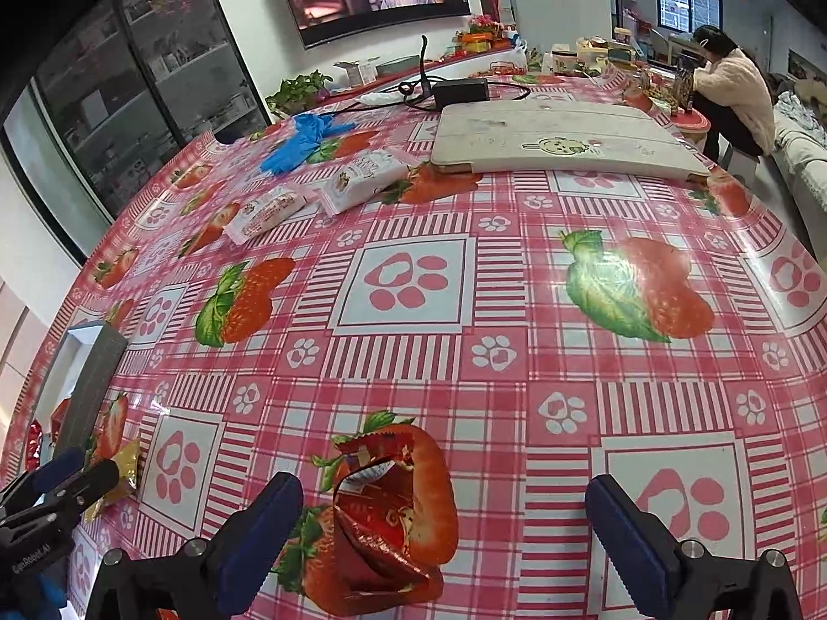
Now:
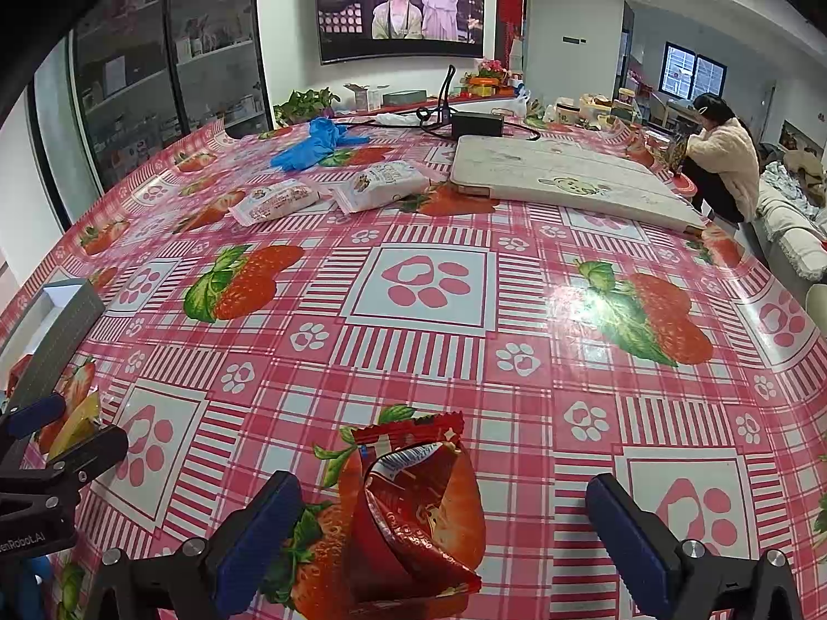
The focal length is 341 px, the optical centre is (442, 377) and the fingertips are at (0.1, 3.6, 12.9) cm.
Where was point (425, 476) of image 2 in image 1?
[392, 485]
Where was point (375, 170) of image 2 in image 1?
[354, 165]
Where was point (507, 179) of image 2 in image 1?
[488, 150]
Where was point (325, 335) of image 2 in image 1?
[316, 350]
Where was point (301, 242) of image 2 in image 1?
[291, 253]
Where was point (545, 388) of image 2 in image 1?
[520, 381]
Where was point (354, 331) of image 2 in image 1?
[340, 342]
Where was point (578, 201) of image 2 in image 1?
[566, 162]
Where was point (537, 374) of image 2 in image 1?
[513, 367]
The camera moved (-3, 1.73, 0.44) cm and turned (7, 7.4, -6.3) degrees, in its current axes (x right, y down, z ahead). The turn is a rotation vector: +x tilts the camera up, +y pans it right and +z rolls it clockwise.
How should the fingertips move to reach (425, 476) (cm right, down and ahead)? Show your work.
Same point in image 1: (392, 485)
Lens distortion: small
Corrected for the turn = (392, 485) rotated by (-7, -7.4, 6.3) degrees = (327, 528)
Shift in x = 327 - 425 = -98 px
Pixels from centre = 327 - 442 = -115 px
Depth = (focal length * move right - pixels from centre * move ahead) / shift = (341 * (-3) - (-115) * 0.44) / (-98) = (-1023 - (-50.6)) / (-98) = -972.4 / (-98) = 9.9 cm
Right of the camera = (x - centre x) * depth / focal length = (425 - 442) * 9.9 / 341 = -0.5 cm
Down from the camera = (y - centre y) * depth / focal length = (476 - 377) * 9.9 / 341 = 2.9 cm
Offset = (right, down, depth) - fingertips = (-0.5, 2.9, 9.9) - (0.1, 3.6, 12.9) = (-0.6, -0.7, -3.0) cm
Would closing now pinch that exact spot? maybe
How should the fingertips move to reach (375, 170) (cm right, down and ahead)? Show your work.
Same point in image 1: (354, 165)
Lens distortion: significant, but it mostly cancels in the depth
Corrected for the turn = (354, 165) rotated by (-7, -7.4, 6.3) degrees = (334, 202)
Shift in x = 334 - 375 = -41 px
Pixels from centre = 334 - 442 = -108 px
Depth = (focal length * move right - pixels from centre * move ahead) / shift = (341 * (-3) - (-108) * 0.44) / (-41) = (-1023 - (-47.52)) / (-41) = -975.48 / (-41) = 23.8 cm
Right of the camera ~ -5.4 cm
Down from the camera ~ -17.0 cm
Offset = (right, down, depth) - fingertips = (-5.4, -17.0, 23.8) - (0.1, 3.6, 12.9) = (-5.5, -20.6, 10.9) cm
Would closing now pinch that exact spot? no
